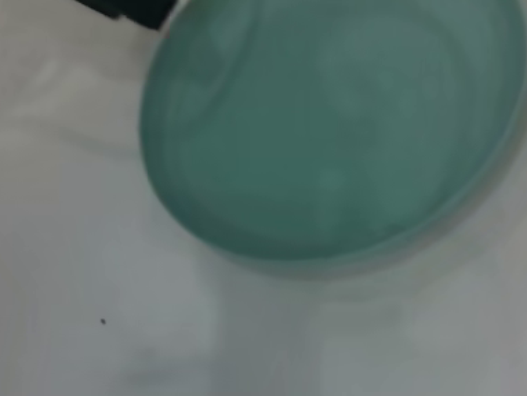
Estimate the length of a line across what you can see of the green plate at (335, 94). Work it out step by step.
True span: about 19.6 cm
Edges: (142, 105), (522, 105)
Apparent span = 522 - 142 = 380 px
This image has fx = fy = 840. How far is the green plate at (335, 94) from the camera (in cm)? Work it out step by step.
Depth = focal length * true span / apparent span = 840 * 19.6 / 380 = 43.3 cm
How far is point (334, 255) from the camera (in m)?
0.390
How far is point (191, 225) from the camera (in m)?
0.421
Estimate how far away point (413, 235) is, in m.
0.382
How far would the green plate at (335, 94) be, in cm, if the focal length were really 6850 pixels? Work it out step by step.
Depth = focal length * true span / apparent span = 6850 * 19.6 / 380 = 353.3 cm
